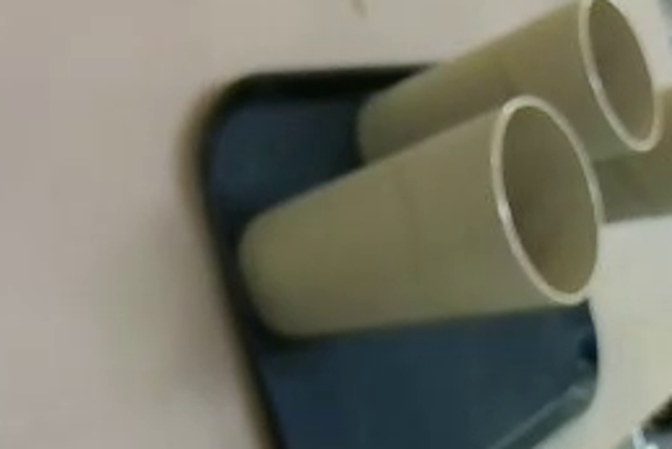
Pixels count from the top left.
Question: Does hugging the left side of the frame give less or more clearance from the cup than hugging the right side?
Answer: more

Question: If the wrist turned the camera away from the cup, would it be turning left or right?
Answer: left

